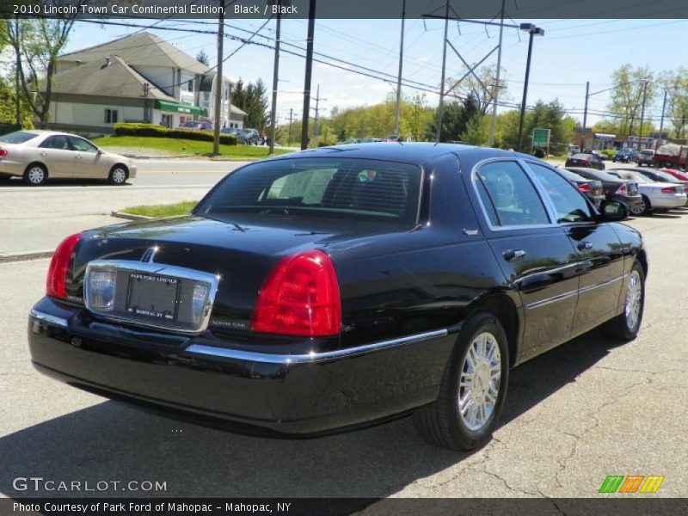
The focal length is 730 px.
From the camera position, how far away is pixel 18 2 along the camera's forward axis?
4478cm

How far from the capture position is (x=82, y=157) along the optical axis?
20.6 m

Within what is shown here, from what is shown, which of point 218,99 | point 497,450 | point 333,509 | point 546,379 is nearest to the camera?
point 333,509

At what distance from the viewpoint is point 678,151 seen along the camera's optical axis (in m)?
67.2

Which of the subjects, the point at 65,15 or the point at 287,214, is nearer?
the point at 287,214

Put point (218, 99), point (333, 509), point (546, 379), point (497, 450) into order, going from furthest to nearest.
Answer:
point (218, 99)
point (546, 379)
point (497, 450)
point (333, 509)

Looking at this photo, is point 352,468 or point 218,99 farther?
point 218,99

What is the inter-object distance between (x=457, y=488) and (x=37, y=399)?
8.55ft

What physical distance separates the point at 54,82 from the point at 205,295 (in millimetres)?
57171

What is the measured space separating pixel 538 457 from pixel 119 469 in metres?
2.21

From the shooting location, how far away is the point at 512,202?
189 inches

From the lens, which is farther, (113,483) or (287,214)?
(287,214)

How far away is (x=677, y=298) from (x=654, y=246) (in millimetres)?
6420

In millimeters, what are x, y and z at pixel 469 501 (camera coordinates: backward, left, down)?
(-3438, -593, 1147)

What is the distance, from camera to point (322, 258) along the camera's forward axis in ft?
10.7

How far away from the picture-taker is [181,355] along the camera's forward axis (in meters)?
3.20

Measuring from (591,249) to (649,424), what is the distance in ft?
4.59

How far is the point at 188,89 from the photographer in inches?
3031

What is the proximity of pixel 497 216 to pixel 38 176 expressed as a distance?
58.1 feet

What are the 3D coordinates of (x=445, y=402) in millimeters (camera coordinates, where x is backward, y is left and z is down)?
(-3793, -529, 752)

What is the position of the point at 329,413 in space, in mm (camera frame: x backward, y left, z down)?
(-3197, 62, 679)

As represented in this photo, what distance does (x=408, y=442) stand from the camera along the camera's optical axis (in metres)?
4.18

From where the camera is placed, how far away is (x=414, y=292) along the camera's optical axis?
3.56 meters
